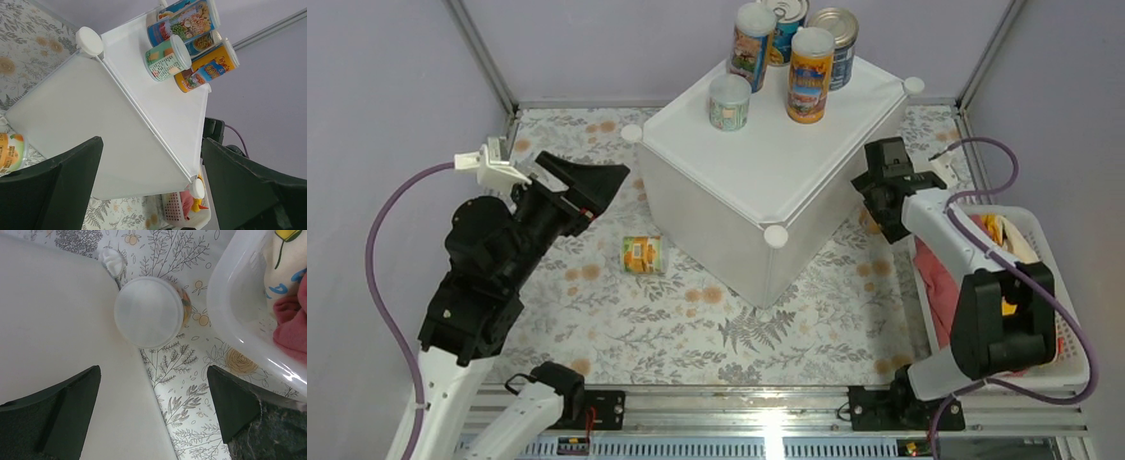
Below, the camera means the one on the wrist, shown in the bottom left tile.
jaw tip to the white-lidded tin at (148, 311) distance: 0.05 m
